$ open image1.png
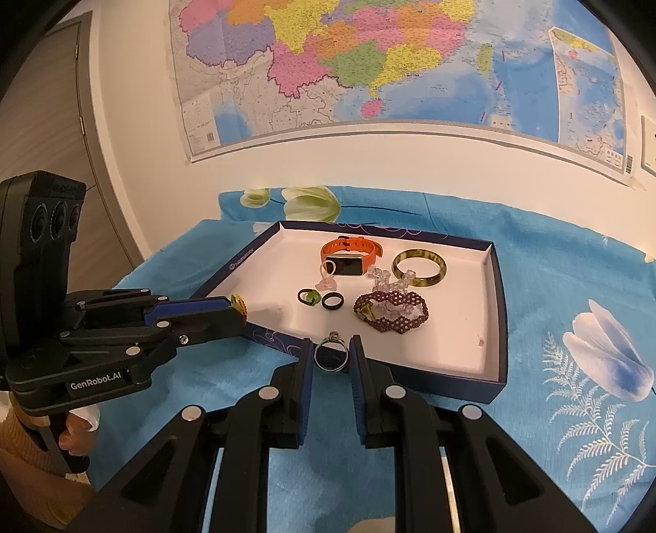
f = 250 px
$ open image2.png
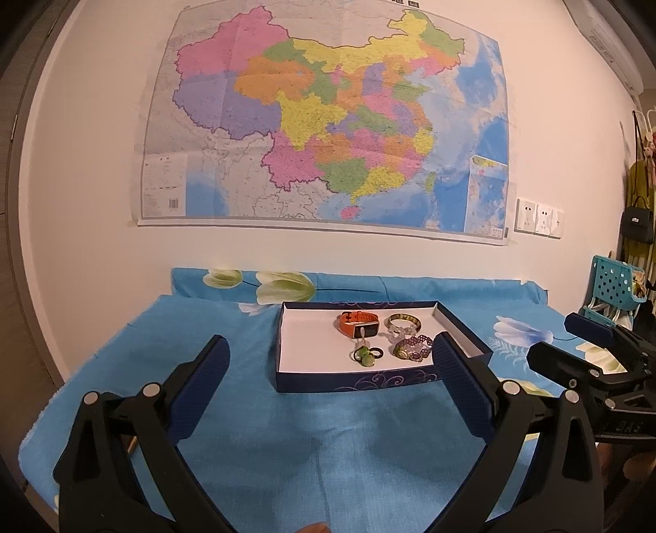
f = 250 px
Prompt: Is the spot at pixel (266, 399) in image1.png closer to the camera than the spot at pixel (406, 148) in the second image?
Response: Yep.

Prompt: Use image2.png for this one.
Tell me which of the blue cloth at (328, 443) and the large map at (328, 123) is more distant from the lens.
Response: The large map.

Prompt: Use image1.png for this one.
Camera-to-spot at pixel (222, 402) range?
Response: Around 17.8 cm.

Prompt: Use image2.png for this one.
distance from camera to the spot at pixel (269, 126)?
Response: Around 44.9 cm.

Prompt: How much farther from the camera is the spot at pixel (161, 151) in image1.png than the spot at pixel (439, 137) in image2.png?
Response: 11.7 cm.

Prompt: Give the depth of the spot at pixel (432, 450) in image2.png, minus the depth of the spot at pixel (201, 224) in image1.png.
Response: -31.8 cm.

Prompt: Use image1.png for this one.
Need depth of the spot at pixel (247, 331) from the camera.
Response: Around 21.7 cm.

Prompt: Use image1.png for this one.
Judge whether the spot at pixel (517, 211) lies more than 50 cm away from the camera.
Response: Nope.

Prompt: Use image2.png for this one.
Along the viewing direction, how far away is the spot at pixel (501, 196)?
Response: Around 51.6 cm.

